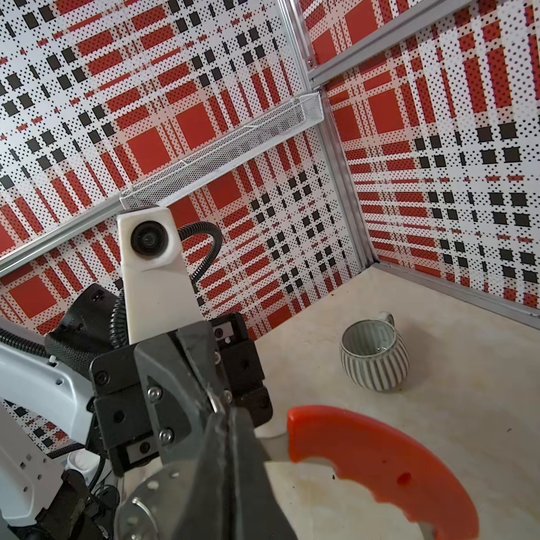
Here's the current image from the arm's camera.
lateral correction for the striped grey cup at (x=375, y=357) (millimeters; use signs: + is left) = -222
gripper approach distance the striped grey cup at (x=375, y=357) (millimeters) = 279
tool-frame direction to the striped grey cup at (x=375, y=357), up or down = down
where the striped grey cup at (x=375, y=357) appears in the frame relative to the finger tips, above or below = above
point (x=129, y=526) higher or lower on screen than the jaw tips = lower
